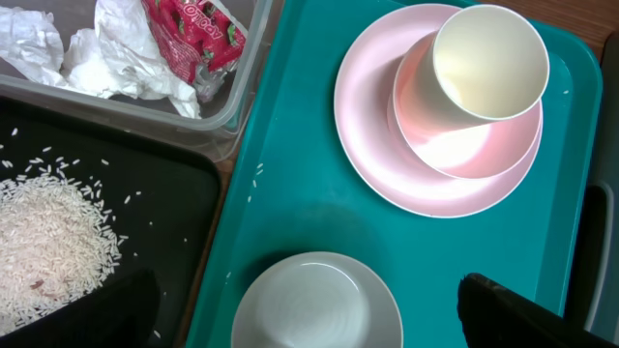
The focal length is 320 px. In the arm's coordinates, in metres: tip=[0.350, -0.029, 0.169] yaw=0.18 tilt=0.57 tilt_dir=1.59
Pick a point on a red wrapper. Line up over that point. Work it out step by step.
Red wrapper: pixel (194, 39)
Going straight down, the gripper lands at: (287, 235)
Gap right in the image: about -0.069 m
Gap up in the image: about 0.136 m
Image right, in the arm's axes = (cos(yaw), sin(yaw)) = (cos(0.18), sin(0.18)) = (0.984, 0.179)
Image up, in the arm's axes = (-sin(yaw), cos(yaw)) = (-0.179, 0.984)
Move = gap right * image right + gap up * image up = -0.069 * (0.984, 0.179) + 0.136 * (-0.179, 0.984) = (-0.092, 0.121) m
Target = tip + move = (0.350, -0.029) + (-0.092, 0.121) = (0.258, 0.092) m
Distance to move = sqrt((-0.092)^2 + 0.121^2) = 0.152 m
Already lined up (within 0.02 m)? 0.152 >= 0.02, so no
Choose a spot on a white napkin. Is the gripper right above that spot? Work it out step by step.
White napkin: pixel (107, 58)
Going straight down, the gripper lands at: (287, 235)
Gap right in the image: about -0.134 m
Gap up in the image: about 0.129 m
Image right, in the arm's axes = (cos(yaw), sin(yaw)) = (cos(0.18), sin(0.18)) = (0.984, 0.179)
Image up, in the arm's axes = (-sin(yaw), cos(yaw)) = (-0.179, 0.984)
Move = gap right * image right + gap up * image up = -0.134 * (0.984, 0.179) + 0.129 * (-0.179, 0.984) = (-0.155, 0.103) m
Target = tip + move = (0.350, -0.029) + (-0.155, 0.103) = (0.195, 0.074) m
Distance to move = sqrt((-0.155)^2 + 0.103^2) = 0.186 m
Lined up (within 0.02 m)? 0.186 >= 0.02, so no
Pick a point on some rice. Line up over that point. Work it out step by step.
Rice: pixel (48, 241)
Going straight down, the gripper lands at: (287, 235)
Gap right in the image: about -0.184 m
Gap up in the image: about -0.005 m
Image right, in the arm's axes = (cos(yaw), sin(yaw)) = (cos(0.18), sin(0.18)) = (0.984, 0.179)
Image up, in the arm's axes = (-sin(yaw), cos(yaw)) = (-0.179, 0.984)
Move = gap right * image right + gap up * image up = -0.184 * (0.984, 0.179) + (-0.005) * (-0.179, 0.984) = (-0.180, -0.038) m
Target = tip + move = (0.350, -0.029) + (-0.180, -0.038) = (0.170, -0.067) m
Distance to move = sqrt((-0.180)^2 + (-0.038)^2) = 0.184 m
Already lined up (within 0.02 m)? 0.184 >= 0.02, so no
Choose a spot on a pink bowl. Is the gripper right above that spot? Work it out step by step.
Pink bowl: pixel (464, 145)
Going straight down, the gripper lands at: (287, 235)
Gap right in the image: about 0.156 m
Gap up in the image: about 0.080 m
Image right, in the arm's axes = (cos(yaw), sin(yaw)) = (cos(0.18), sin(0.18)) = (0.984, 0.179)
Image up, in the arm's axes = (-sin(yaw), cos(yaw)) = (-0.179, 0.984)
Move = gap right * image right + gap up * image up = 0.156 * (0.984, 0.179) + 0.080 * (-0.179, 0.984) = (0.139, 0.107) m
Target = tip + move = (0.350, -0.029) + (0.139, 0.107) = (0.489, 0.078) m
Distance to move = sqrt(0.139^2 + 0.107^2) = 0.175 m
Lined up (within 0.02 m)? 0.175 >= 0.02, so no
